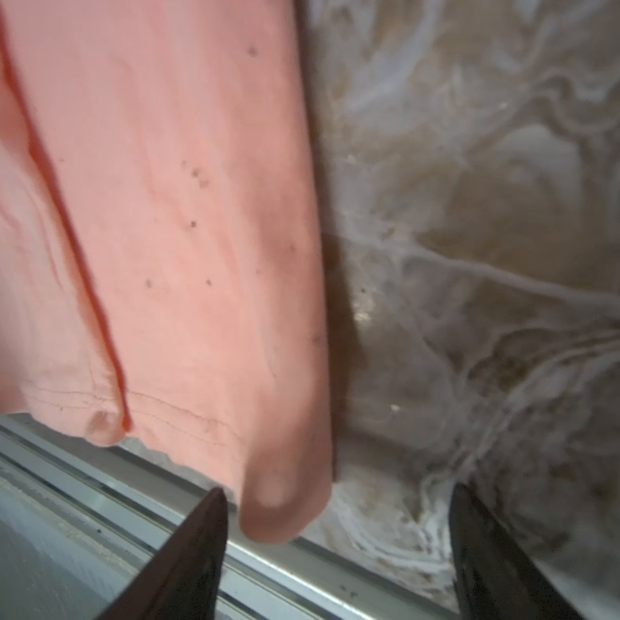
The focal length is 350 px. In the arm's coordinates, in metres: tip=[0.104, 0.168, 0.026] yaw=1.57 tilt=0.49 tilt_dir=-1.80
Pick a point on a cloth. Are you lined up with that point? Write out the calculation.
Cloth: at (90, 138)
Going straight down, the gripper lands at: (352, 475)
Error right in the image ~ -0.082 m
Error up in the image ~ 0.088 m
Image right, in the arm's axes = (cos(yaw), sin(yaw)) = (cos(1.57), sin(1.57)) = (0.001, 1.000)
Image up, in the arm's axes = (-sin(yaw), cos(yaw)) = (-1.000, 0.001)
Move = error right * image right + error up * image up = -0.082 * (0.001, 1.000) + 0.088 * (-1.000, 0.001) = (-0.088, -0.082) m
Goal = tip + move = (0.104, 0.168) + (-0.088, -0.082) = (0.016, 0.086) m
Length of the move = sqrt((-0.088)**2 + (-0.082)**2) = 0.120 m
Lined up (within 0.02 m)? 0.120 >= 0.02, so no
